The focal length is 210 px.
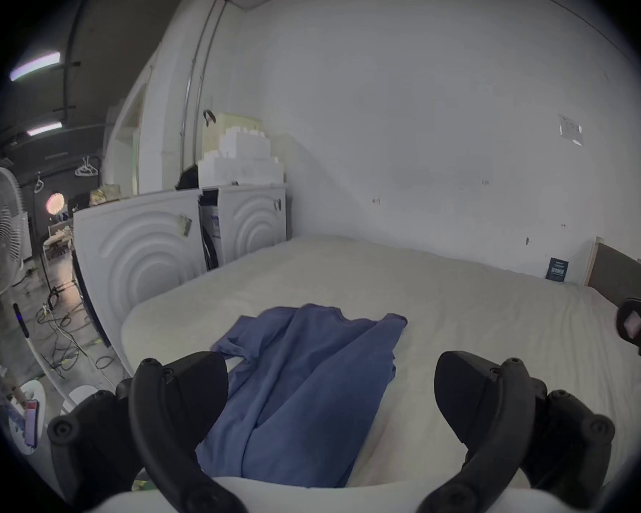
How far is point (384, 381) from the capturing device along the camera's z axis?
29.9 cm

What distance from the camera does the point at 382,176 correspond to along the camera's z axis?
1150mm

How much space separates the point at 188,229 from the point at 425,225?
1228mm

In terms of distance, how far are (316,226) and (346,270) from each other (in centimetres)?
72.6

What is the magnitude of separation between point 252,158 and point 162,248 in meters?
0.712

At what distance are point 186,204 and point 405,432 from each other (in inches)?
39.08

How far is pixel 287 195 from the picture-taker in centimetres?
151.4

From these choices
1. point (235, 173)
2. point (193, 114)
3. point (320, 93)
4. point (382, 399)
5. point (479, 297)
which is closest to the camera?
point (382, 399)

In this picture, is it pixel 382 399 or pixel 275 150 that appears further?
pixel 275 150

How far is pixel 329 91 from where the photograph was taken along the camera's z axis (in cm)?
112.3

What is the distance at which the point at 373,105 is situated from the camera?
1.034 m

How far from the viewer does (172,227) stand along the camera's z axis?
2.280 feet

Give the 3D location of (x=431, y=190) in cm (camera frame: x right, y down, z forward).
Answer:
(63.2, -38.4, 103.3)

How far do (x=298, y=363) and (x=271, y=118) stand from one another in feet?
5.581

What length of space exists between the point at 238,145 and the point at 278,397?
1.133 metres

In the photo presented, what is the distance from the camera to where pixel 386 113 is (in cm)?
101.7

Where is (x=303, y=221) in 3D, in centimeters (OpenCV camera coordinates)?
(-12.3, -26.0, 149.9)

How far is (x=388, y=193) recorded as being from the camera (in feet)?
3.815

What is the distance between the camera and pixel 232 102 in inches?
60.16

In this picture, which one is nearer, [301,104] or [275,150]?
[301,104]

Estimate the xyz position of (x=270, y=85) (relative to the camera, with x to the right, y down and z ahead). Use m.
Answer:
(-0.432, -1.410, 1.301)

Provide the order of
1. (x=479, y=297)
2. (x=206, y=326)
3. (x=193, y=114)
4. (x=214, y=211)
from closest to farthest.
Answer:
(x=206, y=326) → (x=479, y=297) → (x=214, y=211) → (x=193, y=114)

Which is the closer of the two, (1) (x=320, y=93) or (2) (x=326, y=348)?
(2) (x=326, y=348)
